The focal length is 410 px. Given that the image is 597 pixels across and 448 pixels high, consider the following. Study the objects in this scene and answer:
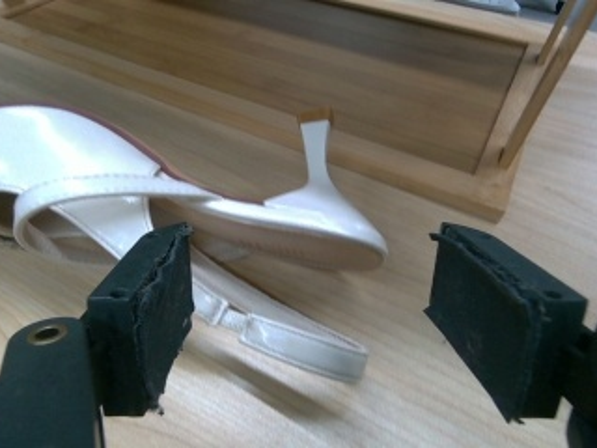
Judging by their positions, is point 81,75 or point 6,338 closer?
point 6,338

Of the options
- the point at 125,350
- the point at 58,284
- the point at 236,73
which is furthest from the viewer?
the point at 236,73

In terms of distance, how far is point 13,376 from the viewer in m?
0.054

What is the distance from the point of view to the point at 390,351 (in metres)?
0.167

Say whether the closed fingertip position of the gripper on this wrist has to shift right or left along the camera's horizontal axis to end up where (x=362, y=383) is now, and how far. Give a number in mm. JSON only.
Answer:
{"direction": "right", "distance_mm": 22}

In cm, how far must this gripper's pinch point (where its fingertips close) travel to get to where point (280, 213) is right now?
3.5

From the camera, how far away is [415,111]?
27.4cm

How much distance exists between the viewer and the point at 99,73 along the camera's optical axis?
30.2cm

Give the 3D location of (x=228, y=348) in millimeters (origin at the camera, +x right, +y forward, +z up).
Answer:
(-29, 165, -51)

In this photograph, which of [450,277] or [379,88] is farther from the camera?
[379,88]

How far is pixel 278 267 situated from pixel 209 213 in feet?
0.184

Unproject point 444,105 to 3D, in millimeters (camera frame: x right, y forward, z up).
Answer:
(99, 279, 80)

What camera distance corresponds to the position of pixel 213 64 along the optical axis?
31.2 cm

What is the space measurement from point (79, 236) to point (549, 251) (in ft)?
0.695

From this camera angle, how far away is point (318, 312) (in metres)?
0.177

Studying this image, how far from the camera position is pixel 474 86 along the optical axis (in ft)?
0.967

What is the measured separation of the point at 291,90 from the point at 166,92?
88mm

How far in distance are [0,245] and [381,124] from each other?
0.227 metres

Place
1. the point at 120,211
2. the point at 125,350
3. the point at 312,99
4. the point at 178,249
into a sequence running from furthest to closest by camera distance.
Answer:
the point at 312,99, the point at 120,211, the point at 178,249, the point at 125,350

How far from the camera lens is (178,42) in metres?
0.336

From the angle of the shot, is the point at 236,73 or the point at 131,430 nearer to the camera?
the point at 131,430

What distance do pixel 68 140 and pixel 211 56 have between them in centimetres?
20.2

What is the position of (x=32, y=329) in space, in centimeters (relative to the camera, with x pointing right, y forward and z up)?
(-4.3, 6.4, -1.7)

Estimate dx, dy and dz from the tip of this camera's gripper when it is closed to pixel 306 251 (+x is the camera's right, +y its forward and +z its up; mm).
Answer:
(0, 45, -4)

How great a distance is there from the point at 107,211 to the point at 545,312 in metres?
0.124

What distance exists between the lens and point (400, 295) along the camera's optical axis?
0.606 ft

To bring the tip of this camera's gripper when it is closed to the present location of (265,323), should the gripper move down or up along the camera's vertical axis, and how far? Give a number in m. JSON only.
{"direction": "down", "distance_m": 0.027}
